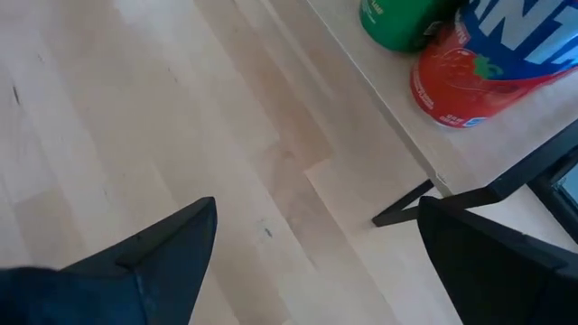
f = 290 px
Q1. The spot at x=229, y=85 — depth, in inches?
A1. The depth is 14.6 in.

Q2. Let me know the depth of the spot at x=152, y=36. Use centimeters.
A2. About 37.7 cm.

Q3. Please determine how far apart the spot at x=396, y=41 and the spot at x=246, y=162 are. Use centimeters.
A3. Just about 20.2 cm.

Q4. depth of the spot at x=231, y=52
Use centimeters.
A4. Depth: 38.4 cm.

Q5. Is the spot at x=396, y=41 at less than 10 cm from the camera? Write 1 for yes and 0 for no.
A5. 0

